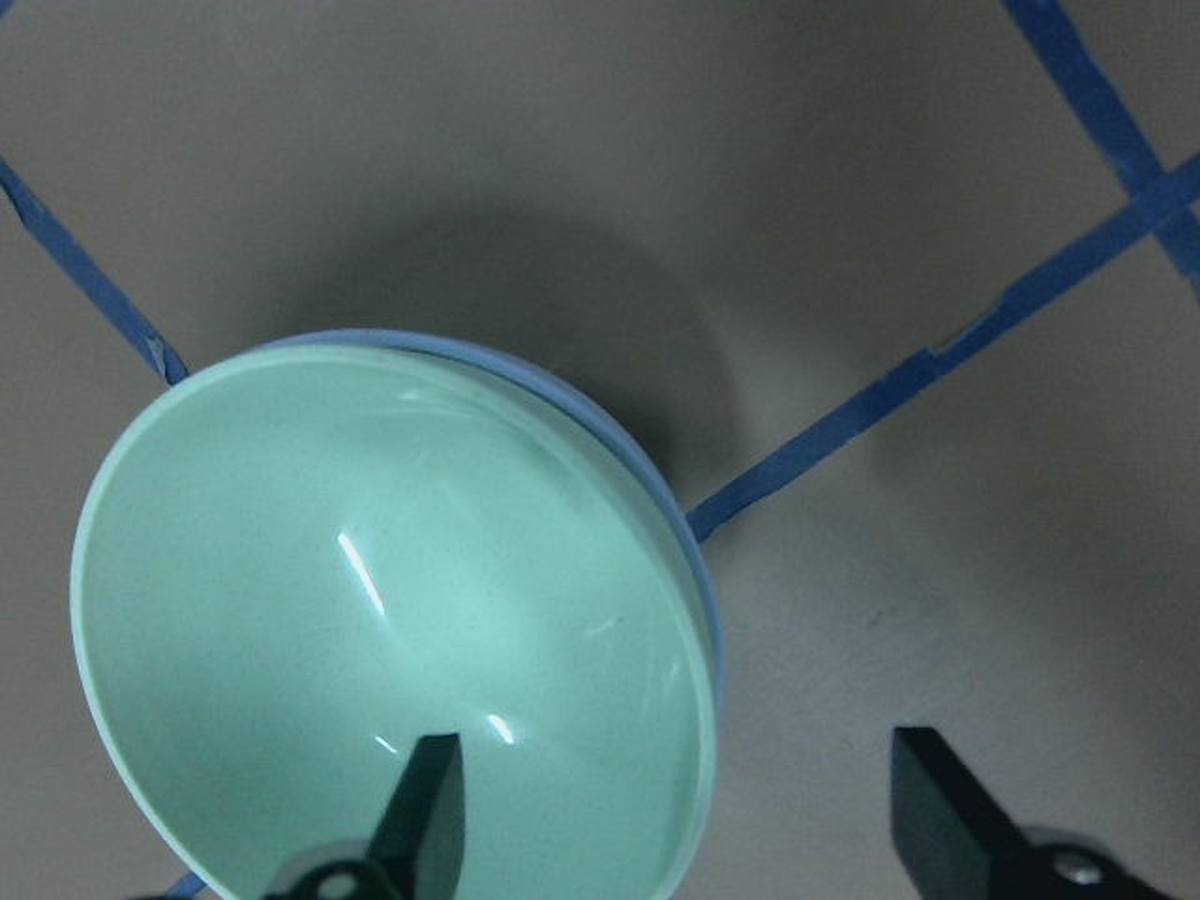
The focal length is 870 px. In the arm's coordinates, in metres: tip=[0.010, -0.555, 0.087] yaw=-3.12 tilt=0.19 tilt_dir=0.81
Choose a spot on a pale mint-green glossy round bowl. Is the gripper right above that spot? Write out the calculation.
Pale mint-green glossy round bowl: pixel (351, 552)
Going straight down, the gripper lands at: (694, 563)
Error right in the picture ≈ -0.100 m
Error up in the picture ≈ 0.006 m
Picture right, in the arm's axes = (cos(yaw), sin(yaw)) = (cos(-3.12), sin(-3.12)) = (-1.000, -0.022)
Picture up, in the arm's axes = (-sin(yaw), cos(yaw)) = (0.022, -1.000)
Move = error right × picture right + error up × picture up = -0.100 × (-1.000, -0.022) + 0.006 × (0.022, -1.000) = (0.100, -0.004) m
Goal = tip + move = (0.010, -0.555) + (0.100, -0.004) = (0.110, -0.559) m
Length of the move = √(0.100² + (-0.004)²) = 0.100 m
Lined up (within 0.02 m)? 0.100 ≥ 0.02, so no
